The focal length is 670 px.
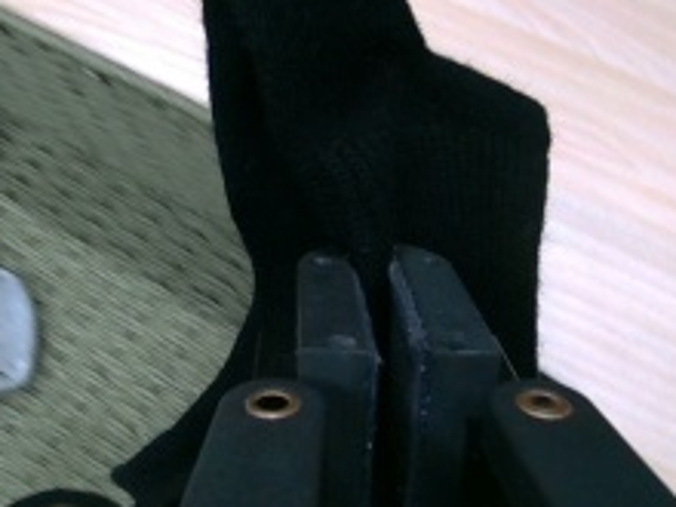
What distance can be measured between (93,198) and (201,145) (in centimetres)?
12.4

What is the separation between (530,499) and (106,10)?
41.5cm

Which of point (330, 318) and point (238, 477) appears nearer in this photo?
point (238, 477)

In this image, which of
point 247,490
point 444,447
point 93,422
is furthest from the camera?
point 93,422

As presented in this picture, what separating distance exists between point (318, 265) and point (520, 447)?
4.8 centimetres

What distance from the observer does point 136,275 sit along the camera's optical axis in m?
0.340

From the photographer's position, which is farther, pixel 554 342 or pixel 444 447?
pixel 554 342

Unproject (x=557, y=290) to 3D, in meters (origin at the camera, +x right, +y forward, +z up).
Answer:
(0.110, 0.340, -0.019)

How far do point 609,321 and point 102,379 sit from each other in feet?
0.823

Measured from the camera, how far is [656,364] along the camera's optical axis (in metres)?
0.326

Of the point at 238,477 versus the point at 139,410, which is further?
the point at 139,410

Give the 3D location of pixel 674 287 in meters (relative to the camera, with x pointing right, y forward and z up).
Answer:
(0.167, 0.339, -0.017)

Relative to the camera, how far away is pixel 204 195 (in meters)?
0.316

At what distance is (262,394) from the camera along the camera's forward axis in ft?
0.243

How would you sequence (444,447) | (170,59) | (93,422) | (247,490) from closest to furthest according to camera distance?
(247,490)
(444,447)
(93,422)
(170,59)

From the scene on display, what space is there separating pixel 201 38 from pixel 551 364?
26.8 centimetres

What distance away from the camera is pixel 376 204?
0.111 m

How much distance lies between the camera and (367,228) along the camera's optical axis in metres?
0.110

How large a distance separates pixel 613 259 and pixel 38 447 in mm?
298

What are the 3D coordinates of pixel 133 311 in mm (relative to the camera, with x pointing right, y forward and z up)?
(-104, 334, -30)

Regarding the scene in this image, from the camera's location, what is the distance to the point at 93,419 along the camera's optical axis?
31.7cm

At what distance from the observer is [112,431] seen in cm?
31.5

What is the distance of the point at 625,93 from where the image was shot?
37.5 centimetres
